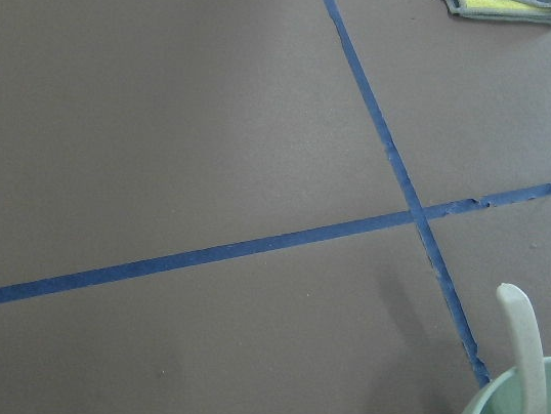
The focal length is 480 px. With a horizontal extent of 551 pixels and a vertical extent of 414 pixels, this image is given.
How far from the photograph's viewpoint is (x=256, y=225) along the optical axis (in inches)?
12.88

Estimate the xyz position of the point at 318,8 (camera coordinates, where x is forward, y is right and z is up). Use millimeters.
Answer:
(421, 37, 174)

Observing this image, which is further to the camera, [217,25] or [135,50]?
[217,25]

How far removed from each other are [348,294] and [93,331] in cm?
16.2

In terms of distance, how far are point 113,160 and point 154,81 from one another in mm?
74

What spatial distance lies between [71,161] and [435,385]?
282 millimetres

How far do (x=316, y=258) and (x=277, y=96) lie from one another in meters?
0.13

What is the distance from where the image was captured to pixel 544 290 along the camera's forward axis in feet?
1.12

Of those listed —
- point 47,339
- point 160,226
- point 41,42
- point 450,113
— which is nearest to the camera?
point 47,339

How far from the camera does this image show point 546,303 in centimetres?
33.7

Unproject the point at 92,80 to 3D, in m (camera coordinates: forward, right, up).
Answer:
(0.355, -0.137, 0.095)

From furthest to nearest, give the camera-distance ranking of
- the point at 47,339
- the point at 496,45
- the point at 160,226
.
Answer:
the point at 496,45 > the point at 160,226 > the point at 47,339

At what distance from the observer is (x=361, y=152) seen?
0.37 meters

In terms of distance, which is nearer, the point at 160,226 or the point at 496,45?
the point at 160,226

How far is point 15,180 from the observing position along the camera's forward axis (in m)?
0.31

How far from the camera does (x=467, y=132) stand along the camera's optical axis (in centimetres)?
38.9

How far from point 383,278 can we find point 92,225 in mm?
197

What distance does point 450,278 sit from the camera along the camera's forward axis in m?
0.33

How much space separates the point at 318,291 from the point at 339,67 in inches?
7.56

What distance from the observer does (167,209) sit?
0.32 metres

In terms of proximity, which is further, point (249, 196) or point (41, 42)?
point (41, 42)

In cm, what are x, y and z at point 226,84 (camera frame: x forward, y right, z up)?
(37.2, -3.8, 9.6)

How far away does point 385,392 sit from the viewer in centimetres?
29.5
